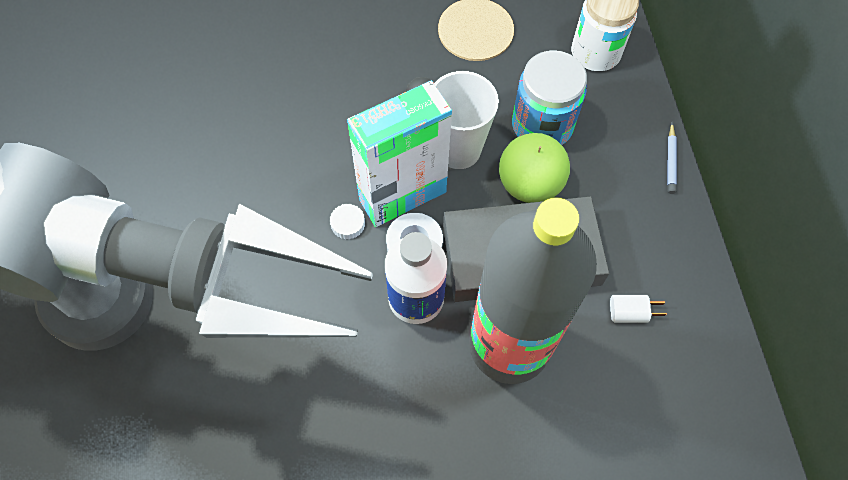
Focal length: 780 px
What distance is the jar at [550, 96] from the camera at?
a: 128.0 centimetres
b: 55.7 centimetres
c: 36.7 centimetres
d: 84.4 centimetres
d: 84.4 centimetres
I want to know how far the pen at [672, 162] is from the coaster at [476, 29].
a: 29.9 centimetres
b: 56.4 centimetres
a: 29.9 centimetres
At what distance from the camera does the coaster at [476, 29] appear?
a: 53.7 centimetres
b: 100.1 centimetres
b: 100.1 centimetres
